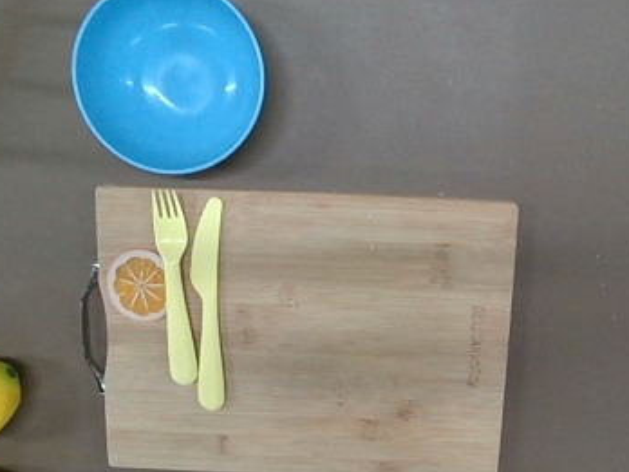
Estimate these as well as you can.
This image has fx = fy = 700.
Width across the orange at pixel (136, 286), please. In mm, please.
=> 45
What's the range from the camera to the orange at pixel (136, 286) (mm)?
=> 553
